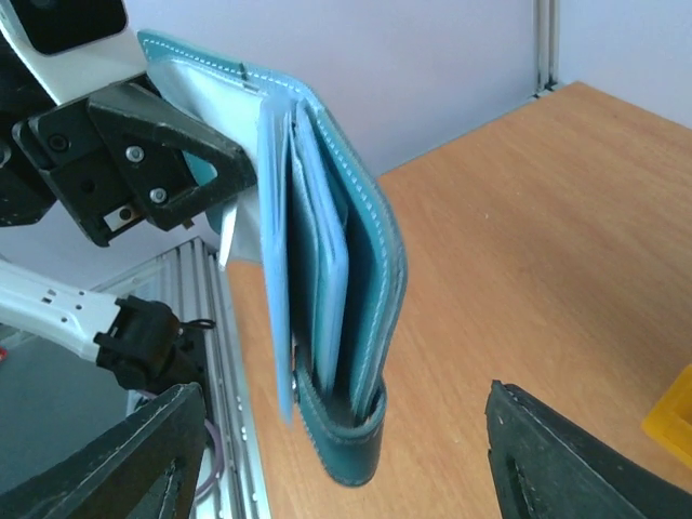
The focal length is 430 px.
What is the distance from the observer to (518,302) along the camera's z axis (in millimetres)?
494

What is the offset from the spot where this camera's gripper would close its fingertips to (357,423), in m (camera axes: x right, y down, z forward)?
(0.003, 0.006, 0.005)

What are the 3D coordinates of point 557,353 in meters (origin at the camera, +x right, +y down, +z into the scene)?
(0.223, 0.101, 0.440)

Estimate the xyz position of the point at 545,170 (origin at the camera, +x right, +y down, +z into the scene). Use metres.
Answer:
(0.299, -0.127, 0.625)

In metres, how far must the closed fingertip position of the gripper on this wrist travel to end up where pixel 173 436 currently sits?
0.04

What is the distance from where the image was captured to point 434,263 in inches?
22.61

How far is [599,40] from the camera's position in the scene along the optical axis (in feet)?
2.17

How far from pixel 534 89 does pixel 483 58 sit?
0.14m

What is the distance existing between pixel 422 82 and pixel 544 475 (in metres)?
0.76

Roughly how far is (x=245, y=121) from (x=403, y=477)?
15.00 inches

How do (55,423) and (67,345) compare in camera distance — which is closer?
(67,345)

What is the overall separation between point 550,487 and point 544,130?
72.6cm

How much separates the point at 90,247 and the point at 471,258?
63.5 cm

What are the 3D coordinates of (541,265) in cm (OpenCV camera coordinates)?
(24.2, 1.1, 51.7)

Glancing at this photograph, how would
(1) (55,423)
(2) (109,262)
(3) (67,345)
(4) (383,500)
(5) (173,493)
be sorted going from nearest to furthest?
(5) (173,493), (4) (383,500), (3) (67,345), (1) (55,423), (2) (109,262)

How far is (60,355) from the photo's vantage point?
0.69 m

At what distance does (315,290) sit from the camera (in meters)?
0.09

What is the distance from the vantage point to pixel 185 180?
199mm

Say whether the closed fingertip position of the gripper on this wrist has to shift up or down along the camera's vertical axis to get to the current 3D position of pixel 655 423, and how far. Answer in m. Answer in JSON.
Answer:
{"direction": "down", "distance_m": 0.101}

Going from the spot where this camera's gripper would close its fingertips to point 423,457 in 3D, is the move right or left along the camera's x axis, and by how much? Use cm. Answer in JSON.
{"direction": "right", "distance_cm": 7.8}

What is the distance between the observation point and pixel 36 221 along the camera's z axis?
11.80 inches

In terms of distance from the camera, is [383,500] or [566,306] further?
[566,306]

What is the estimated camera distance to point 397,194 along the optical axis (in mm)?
698

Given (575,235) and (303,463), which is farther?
(575,235)

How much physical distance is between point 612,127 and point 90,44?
70.1cm

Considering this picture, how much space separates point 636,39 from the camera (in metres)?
0.60

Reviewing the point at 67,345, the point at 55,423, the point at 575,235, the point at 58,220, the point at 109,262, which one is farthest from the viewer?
the point at 109,262
